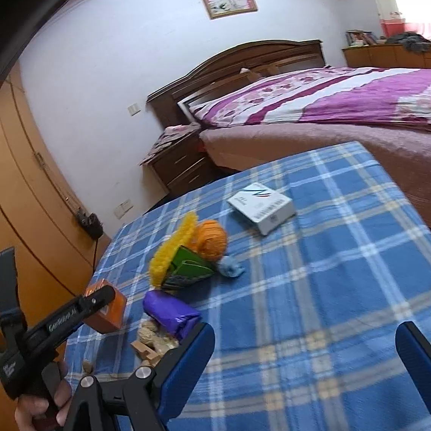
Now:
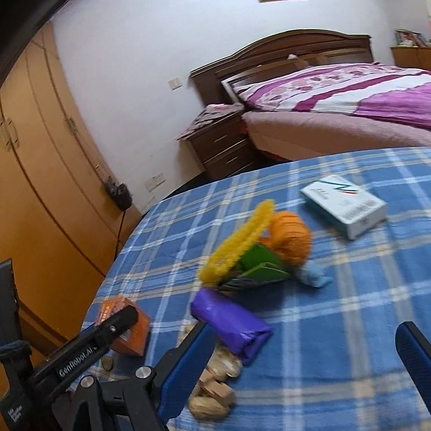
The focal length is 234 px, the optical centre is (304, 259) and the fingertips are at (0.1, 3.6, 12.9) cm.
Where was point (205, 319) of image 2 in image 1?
[151, 312]
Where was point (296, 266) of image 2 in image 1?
[214, 262]
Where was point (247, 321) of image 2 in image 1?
[182, 309]
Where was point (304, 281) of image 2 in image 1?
[223, 273]
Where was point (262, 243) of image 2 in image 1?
[186, 246]
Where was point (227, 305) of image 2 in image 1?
[167, 299]
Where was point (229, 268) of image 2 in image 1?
[165, 269]
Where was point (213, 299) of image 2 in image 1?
[158, 295]
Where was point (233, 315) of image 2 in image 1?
[171, 305]
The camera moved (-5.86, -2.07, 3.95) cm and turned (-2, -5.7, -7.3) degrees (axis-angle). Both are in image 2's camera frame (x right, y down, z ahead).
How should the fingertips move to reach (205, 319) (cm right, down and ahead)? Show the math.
Same point in image 1: (151, 312)
Lens distortion: significant, but it mostly cancels in the depth
Corrected for the turn = (151, 312) rotated by (2, 5.7, 7.3) degrees = (178, 284)
Disparity in y = 284 - 319 = -35 px
Pixels from centre = 284 - 259 = 25 px
Depth = (focal length × move down - pixels from centre × move ahead) / disparity = (234 × (-2.07) - 25 × 3.95) / (-35) = (-484.38 - 98.75) / (-35) = -583.13 / (-35) = 16.7 cm
Right of the camera ≈ -7.7 cm
Down from the camera ≈ 4.7 cm
From the fingertips = (right, down, depth) - fingertips = (-7.7, 4.7, 16.7) - (0.1, 3.6, 12.9) = (-7.8, 1.1, 3.8) cm
Is that point where the fingertips would close? no
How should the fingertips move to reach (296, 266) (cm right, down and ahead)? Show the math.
Same point in image 1: (214, 262)
Lens distortion: too large to triangulate
Estimated depth ≈ 18.5 cm
Right of the camera = (x - centre x) × depth / focal length = (296 - 304) × 18.5 / 234 = -0.6 cm
Down from the camera = (y - centre y) × depth / focal length = (266 - 259) × 18.5 / 234 = 0.6 cm
From the fingertips = (right, down, depth) - fingertips = (-0.6, 0.6, 18.5) - (0.1, 3.6, 12.9) = (-0.7, -3.0, 5.6) cm
Is that point where the fingertips would close? no
